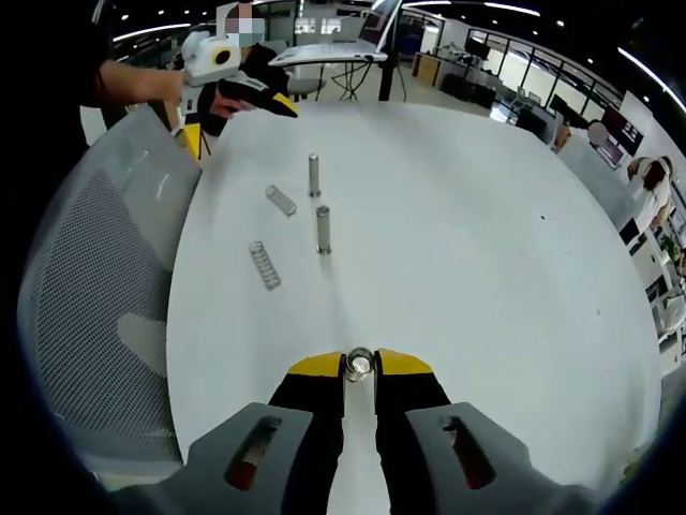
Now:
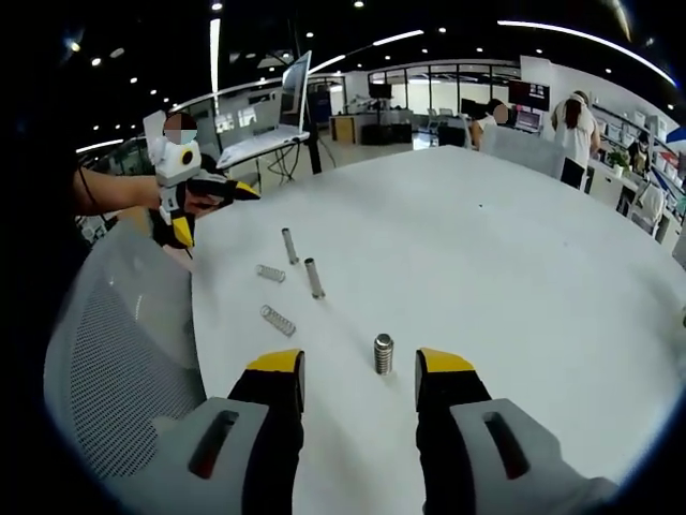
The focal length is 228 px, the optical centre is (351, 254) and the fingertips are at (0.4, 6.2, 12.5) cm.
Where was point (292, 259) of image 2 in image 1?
[312, 190]
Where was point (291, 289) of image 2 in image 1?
[296, 229]
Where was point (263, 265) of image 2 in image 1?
[276, 188]
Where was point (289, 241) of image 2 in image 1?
[315, 172]
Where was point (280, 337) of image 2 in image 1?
[260, 287]
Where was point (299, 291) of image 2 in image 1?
[305, 235]
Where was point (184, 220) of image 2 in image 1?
[198, 127]
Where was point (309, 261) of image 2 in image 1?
[323, 210]
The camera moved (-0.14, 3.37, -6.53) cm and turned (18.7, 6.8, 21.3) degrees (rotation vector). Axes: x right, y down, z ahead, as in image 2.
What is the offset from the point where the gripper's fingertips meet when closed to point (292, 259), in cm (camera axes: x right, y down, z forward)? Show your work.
Match in image 1: (312, 190)
Lens distortion: small
Without the rotation = (312, 190) rotated by (-18.7, -6.8, -21.3) degrees = (278, 287)
Parallax in y = 287 - 259 = 28 px
Pixels from centre = 287 - 254 = 33 px
Depth = (focal length * move down - pixels from centre * move ahead) / parallax = (228 * 3.37 - 33 * (-6.53)) / 28 = (768.36 - (-215.49)) / 28 = 983.85 / 28 = 35.1 cm
Right of the camera ≈ -9.4 cm
Down from the camera ≈ 0.7 cm
From the fingertips = (right, down, depth) - fingertips = (-9.4, 0.7, 35.1) - (0.4, 6.2, 12.5) = (-9.8, -5.5, 22.6) cm
Is that point where the fingertips would close? no
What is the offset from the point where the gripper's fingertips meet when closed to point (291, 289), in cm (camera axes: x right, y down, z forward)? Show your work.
Match in image 1: (296, 229)
Lens distortion: small
Without the rotation = (296, 229) rotated by (-18.7, -6.8, -21.3) degrees = (273, 332)
Parallax in y = 332 - 289 = 43 px
Pixels from centre = 332 - 254 = 78 px
Depth = (focal length * move down - pixels from centre * move ahead) / parallax = (228 * 3.37 - 78 * (-6.53)) / 43 = (768.36 - (-509.34)) / 43 = 1277.7 / 43 = 29.7 cm
Right of the camera ≈ -8.2 cm
Down from the camera ≈ 4.7 cm
From the fingertips = (right, down, depth) - fingertips = (-8.2, 4.7, 29.7) - (0.4, 6.2, 12.5) = (-8.6, -1.5, 17.2) cm
Is that point where the fingertips would close? no
